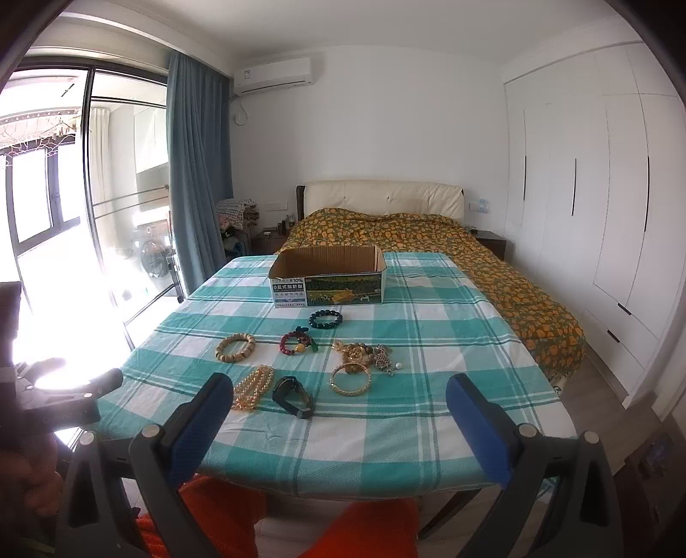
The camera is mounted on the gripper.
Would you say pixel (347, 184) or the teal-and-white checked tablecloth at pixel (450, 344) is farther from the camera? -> pixel (347, 184)
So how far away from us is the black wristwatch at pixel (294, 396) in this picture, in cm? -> 39.5 centimeters
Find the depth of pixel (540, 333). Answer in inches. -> 36.2 inches
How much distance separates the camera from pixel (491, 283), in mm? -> 1366 millimeters
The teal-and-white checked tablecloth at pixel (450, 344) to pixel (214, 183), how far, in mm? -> 2731 millimeters
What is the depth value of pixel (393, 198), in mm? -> 2444 millimeters
